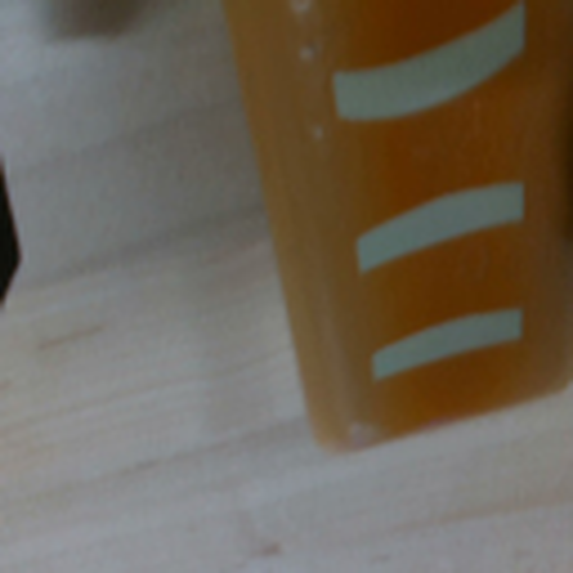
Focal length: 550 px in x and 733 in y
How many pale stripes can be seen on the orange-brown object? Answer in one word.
Three
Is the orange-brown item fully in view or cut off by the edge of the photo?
Cut off by the edge
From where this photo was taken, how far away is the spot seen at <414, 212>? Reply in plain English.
I'd say 0.074 meters.
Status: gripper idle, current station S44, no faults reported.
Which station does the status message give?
The status message gives station S44.
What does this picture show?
A blurry close-up of an orange-brown, see-through-looking object with pale bands, on a light wood-grained surface.
